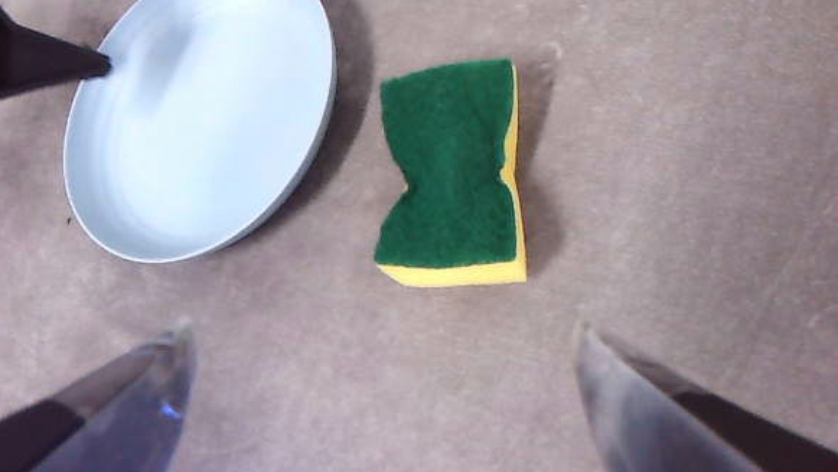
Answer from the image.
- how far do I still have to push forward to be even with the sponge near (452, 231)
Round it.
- 0.15 meters.
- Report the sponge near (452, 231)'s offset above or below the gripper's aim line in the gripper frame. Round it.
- Down 0.04 meters.
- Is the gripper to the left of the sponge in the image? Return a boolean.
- True
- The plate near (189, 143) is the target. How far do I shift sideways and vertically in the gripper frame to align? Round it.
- Left 0.13 meters / down 0.04 meters.
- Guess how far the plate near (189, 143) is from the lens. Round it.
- 0.41 meters.
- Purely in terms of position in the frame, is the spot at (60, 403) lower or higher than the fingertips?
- Lower.
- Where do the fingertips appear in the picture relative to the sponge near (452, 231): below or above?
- Below.
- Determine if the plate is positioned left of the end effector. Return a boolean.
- True
